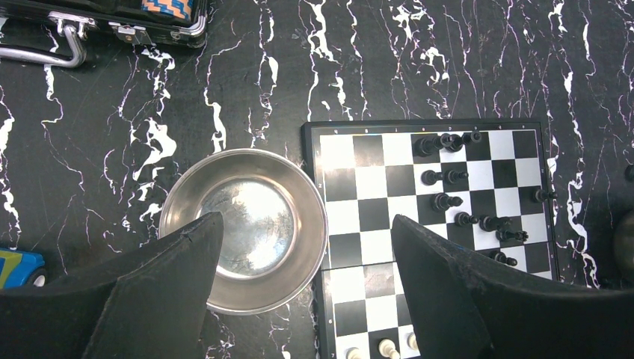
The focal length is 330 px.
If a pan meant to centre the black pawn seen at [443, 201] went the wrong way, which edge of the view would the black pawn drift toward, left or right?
right
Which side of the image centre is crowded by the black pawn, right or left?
right
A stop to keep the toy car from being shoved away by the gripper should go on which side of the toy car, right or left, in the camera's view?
left
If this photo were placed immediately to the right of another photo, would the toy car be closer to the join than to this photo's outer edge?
yes
